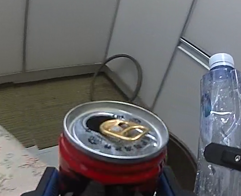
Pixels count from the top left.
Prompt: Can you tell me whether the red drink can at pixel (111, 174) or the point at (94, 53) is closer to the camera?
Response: red drink can at pixel (111, 174)

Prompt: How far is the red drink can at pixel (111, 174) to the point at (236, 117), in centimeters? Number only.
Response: 15.5

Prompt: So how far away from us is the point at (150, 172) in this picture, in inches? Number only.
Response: 3.8

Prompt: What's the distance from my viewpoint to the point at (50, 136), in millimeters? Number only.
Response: 774

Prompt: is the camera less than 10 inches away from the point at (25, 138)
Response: No

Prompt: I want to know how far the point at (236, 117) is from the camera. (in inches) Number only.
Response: 7.6

